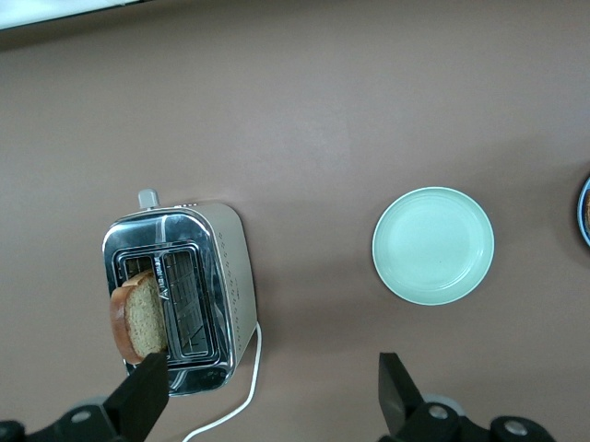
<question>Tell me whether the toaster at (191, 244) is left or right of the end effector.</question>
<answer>Left</answer>
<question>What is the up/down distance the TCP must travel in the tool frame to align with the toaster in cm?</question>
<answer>1.3 cm up</answer>
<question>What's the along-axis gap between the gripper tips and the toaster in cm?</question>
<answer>28.5 cm</answer>
